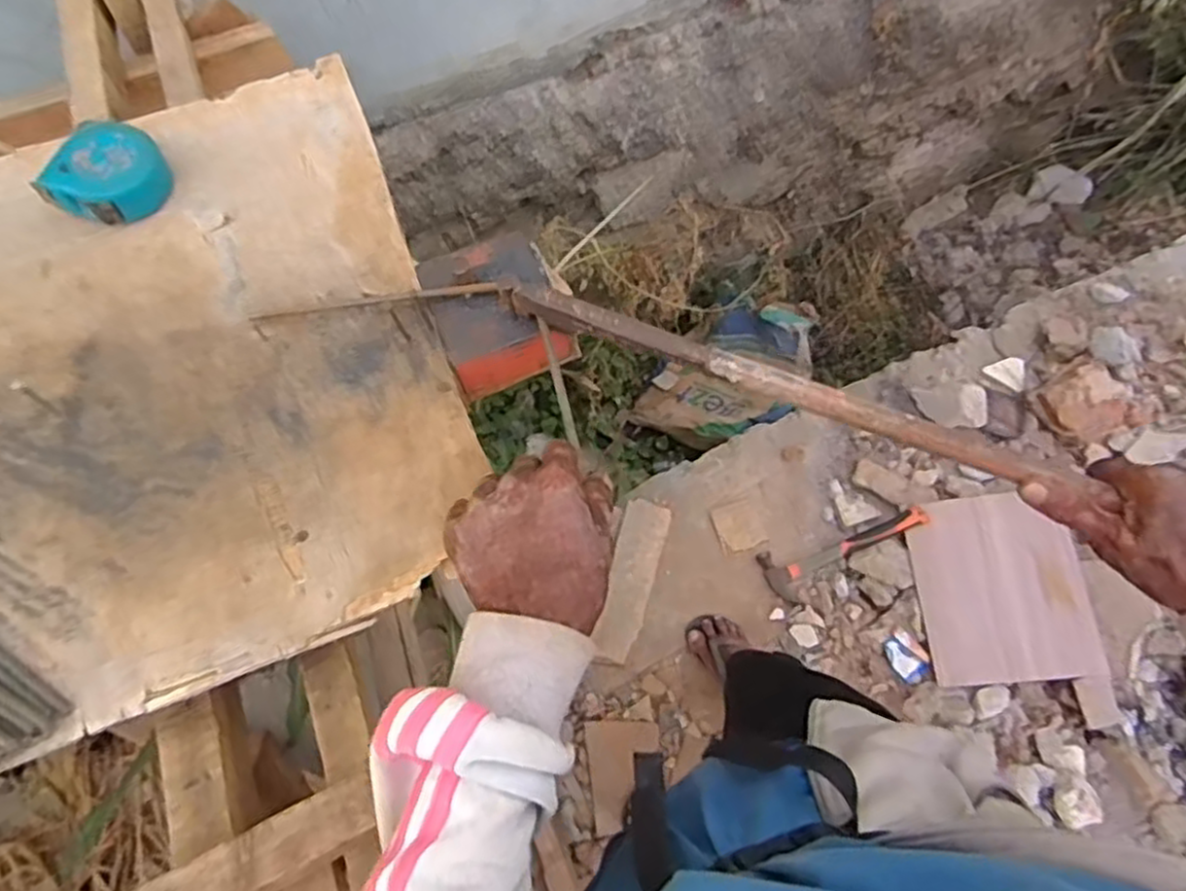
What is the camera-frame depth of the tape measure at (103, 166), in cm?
60.7
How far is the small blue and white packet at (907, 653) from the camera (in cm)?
139.3
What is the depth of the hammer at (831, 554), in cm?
148.2
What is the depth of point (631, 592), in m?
1.498
